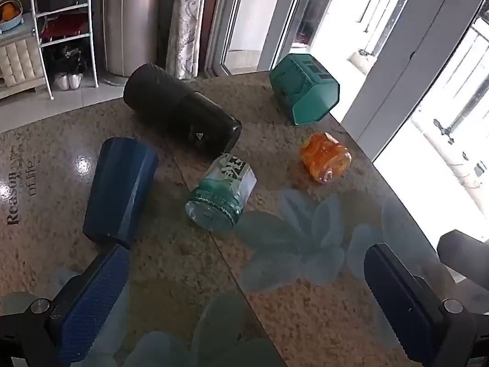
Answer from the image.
**What's the 3D distance the green hexagonal cup at pixel <306, 87> to the stone-patterned table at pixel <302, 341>? [inches]**
Approx. 14.4in

**narrower than 2in, the green hexagonal cup at pixel <306, 87>? Return a boolean.**
False

**Say the depth of the orange cup at pixel <325, 156>. [inches]**
Approx. 15.3in

**Quick check: how far is the black tumbler at pixel <181, 107> from the orange cup at pixel <325, 156>? [inches]**
Approx. 8.3in

